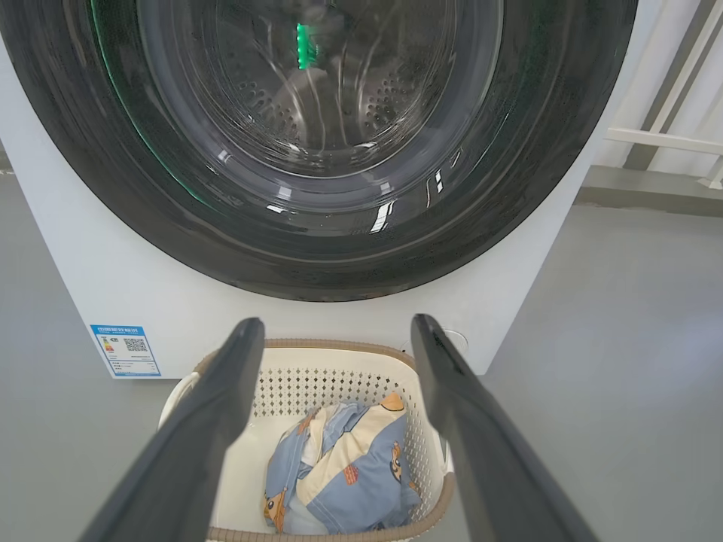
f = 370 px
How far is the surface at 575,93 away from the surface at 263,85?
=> 27.8cm
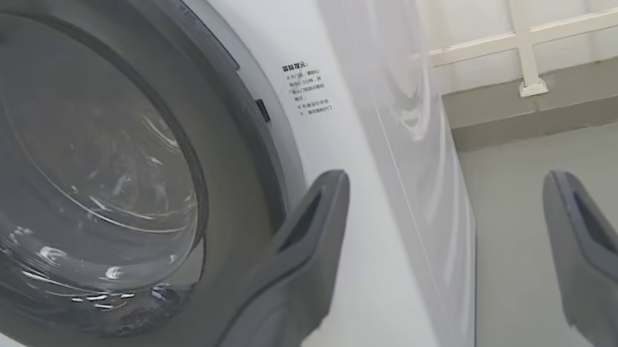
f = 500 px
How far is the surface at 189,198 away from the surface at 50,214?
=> 18.6cm
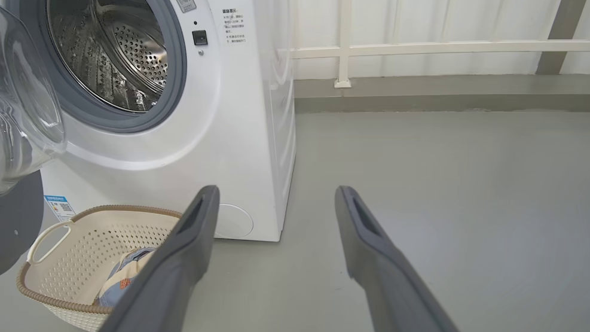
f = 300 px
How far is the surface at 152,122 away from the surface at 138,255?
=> 25.3cm
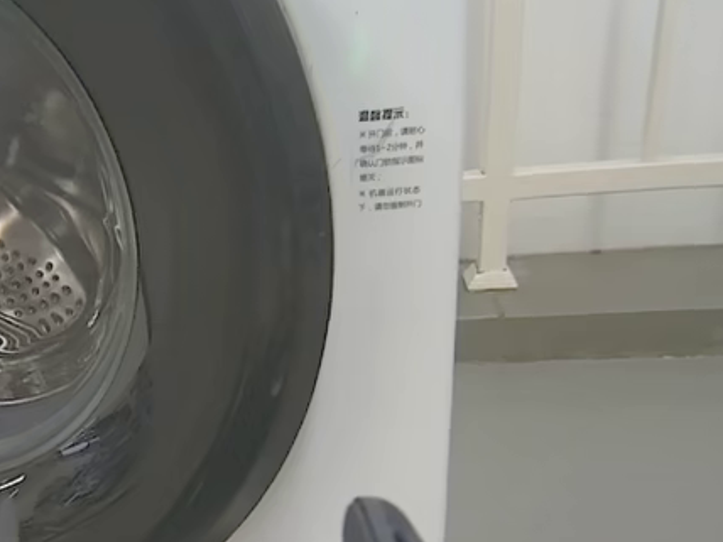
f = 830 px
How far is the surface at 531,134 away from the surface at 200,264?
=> 97.1cm
